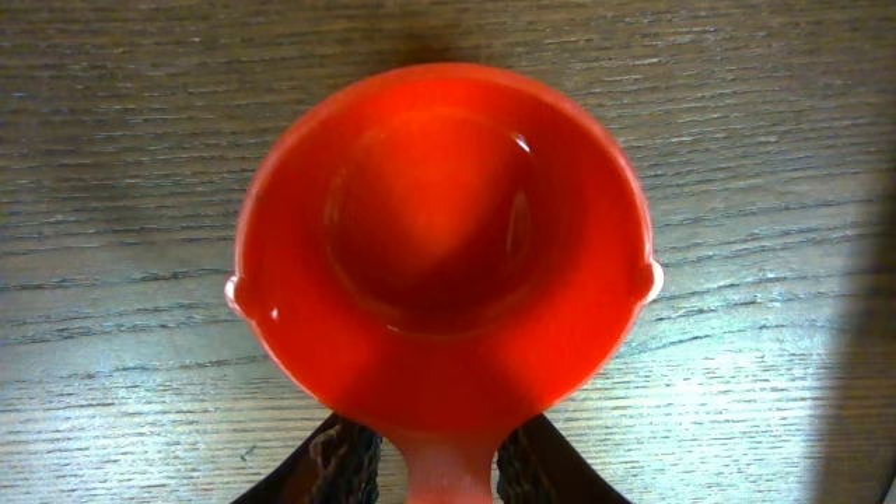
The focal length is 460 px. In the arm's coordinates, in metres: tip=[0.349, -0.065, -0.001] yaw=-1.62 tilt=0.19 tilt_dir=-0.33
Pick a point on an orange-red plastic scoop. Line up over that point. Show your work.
Orange-red plastic scoop: at (443, 284)
Spot straight below the gripper: (444, 413)
Gap right in the picture: about 0.000 m
Gap up in the picture: about 0.027 m
Picture right, in the arm's axes = (cos(yaw), sin(yaw)) = (cos(-1.62), sin(-1.62)) = (-0.049, -0.999)
Picture up, in the arm's axes = (-sin(yaw), cos(yaw)) = (0.999, -0.049)
Move = gap right * picture right + gap up * picture up = 0.000 * (-0.049, -0.999) + 0.027 * (0.999, -0.049) = (0.027, -0.001) m
Goal = tip + move = (0.349, -0.065) + (0.027, -0.001) = (0.376, -0.066) m
Distance to move = sqrt(0.027^2 + (-0.001)^2) = 0.027 m
Lined up before moving (within 0.02 m)? 0.027 >= 0.02, so no
